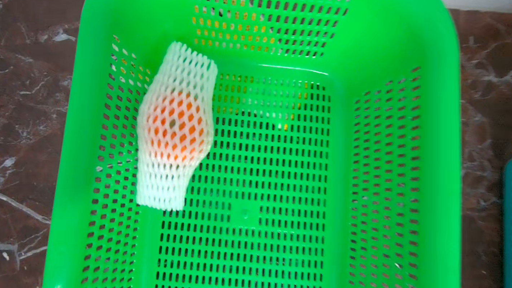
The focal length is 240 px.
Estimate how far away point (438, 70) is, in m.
0.170
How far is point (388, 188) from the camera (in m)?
0.199
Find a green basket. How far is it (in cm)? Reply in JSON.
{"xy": [322, 206], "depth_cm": 25.1}
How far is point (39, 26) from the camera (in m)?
0.276
